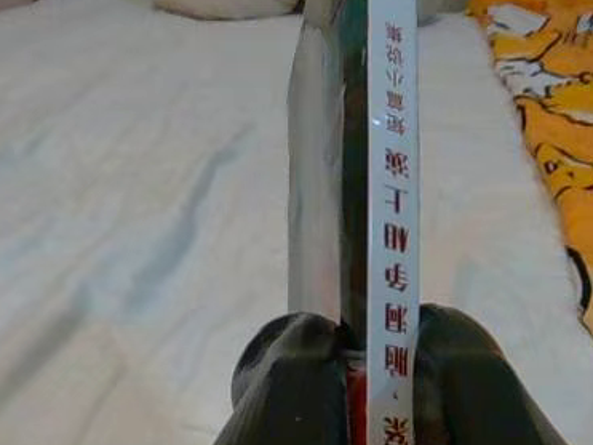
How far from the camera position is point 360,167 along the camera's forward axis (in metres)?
0.087

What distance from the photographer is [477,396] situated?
7.0cm

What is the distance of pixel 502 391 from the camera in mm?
70

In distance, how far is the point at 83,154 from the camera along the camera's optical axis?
1.843 feet

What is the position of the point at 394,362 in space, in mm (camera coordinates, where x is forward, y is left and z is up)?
(81, -12, -18)

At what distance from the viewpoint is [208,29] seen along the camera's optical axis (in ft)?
3.213

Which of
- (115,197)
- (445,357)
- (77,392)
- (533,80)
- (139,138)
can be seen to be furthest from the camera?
(533,80)

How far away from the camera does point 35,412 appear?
0.290 metres

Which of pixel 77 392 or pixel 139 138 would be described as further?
pixel 139 138

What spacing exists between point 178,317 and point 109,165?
0.229 m

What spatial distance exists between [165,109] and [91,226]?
0.815ft

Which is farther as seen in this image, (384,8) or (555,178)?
(555,178)

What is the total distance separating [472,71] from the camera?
2.711 feet

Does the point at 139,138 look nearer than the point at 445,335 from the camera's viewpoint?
No

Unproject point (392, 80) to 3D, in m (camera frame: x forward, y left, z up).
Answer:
(0.090, -0.013, 0.019)

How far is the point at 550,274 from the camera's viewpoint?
0.395 metres

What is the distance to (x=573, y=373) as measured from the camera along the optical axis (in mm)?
313

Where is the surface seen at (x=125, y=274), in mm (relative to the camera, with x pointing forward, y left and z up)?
(393, 103, -32)

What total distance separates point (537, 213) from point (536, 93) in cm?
30.2

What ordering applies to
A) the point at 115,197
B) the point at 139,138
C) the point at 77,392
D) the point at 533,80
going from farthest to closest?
the point at 533,80, the point at 139,138, the point at 115,197, the point at 77,392

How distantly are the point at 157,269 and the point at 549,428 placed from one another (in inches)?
13.78

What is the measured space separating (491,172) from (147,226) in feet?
0.930

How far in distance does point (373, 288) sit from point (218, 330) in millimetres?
273
